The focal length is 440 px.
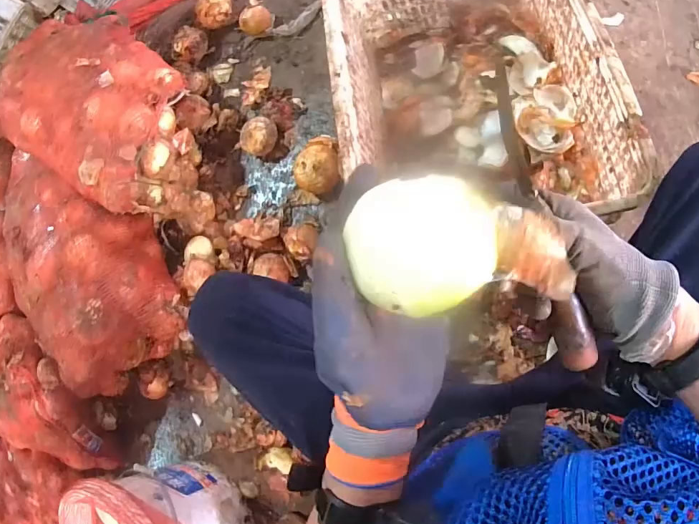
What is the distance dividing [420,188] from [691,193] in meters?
0.28

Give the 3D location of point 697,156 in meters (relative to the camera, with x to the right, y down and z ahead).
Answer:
(0.322, -0.105, 0.311)

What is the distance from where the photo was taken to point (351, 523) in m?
0.27

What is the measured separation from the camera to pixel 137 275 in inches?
29.89

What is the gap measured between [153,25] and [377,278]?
4.188 ft

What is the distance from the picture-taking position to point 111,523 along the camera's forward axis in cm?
62.5

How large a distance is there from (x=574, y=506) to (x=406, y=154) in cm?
59.9

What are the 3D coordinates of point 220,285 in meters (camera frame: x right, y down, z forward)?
(-0.131, 0.023, 0.432)

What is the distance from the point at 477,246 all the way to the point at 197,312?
0.33m

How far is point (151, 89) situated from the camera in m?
0.77

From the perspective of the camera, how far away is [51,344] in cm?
70.7

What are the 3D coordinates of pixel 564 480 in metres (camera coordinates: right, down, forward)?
(0.108, 0.116, 0.191)

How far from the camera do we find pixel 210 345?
44.5 centimetres

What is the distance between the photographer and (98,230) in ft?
2.42

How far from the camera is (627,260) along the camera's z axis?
0.22 metres

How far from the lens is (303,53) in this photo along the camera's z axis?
899 mm
